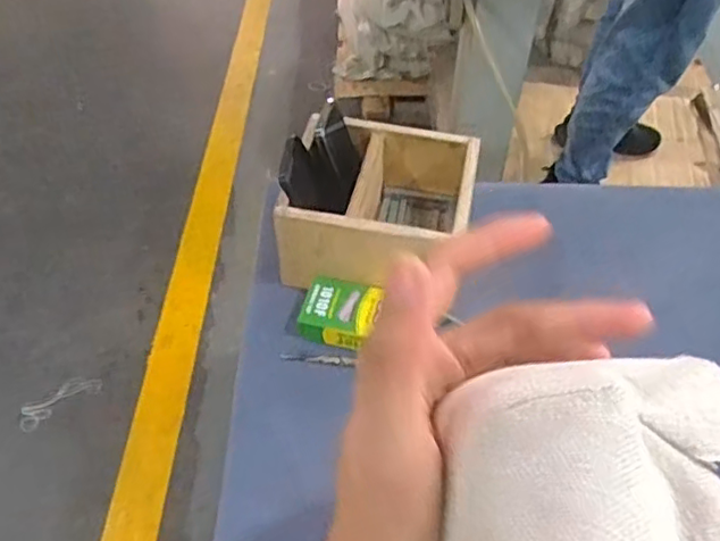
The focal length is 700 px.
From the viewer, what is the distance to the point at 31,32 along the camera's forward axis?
251.9cm

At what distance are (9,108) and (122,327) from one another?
105.5 cm

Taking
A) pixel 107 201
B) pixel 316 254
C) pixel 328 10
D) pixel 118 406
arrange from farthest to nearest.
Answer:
pixel 328 10, pixel 107 201, pixel 118 406, pixel 316 254

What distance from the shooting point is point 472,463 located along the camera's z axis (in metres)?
0.207

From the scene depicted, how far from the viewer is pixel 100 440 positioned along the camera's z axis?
63.09 inches

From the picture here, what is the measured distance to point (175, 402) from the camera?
64.54 inches

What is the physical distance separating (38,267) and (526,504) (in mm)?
1843

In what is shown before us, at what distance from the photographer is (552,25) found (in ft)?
7.076

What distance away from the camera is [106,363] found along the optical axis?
1.701 m

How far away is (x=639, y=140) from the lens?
1816 mm

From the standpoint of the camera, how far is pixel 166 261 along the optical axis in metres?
1.867

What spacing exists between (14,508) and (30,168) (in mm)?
1102

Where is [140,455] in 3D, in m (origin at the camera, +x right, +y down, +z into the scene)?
(-0.489, 0.410, 1.565)

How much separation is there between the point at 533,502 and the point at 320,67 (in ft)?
7.594

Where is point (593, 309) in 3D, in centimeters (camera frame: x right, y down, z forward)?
(9.1, 1.5, 27.5)

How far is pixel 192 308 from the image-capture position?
1.799 metres

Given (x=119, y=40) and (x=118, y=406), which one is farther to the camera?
(x=119, y=40)

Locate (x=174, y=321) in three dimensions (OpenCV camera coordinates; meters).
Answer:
(-0.467, 0.127, 1.769)

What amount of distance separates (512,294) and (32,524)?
1.159 m

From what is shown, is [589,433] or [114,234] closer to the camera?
[589,433]

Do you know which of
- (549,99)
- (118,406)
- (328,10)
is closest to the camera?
(118,406)

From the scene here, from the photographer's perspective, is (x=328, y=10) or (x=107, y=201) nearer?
(x=107, y=201)

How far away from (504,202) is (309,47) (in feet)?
5.525
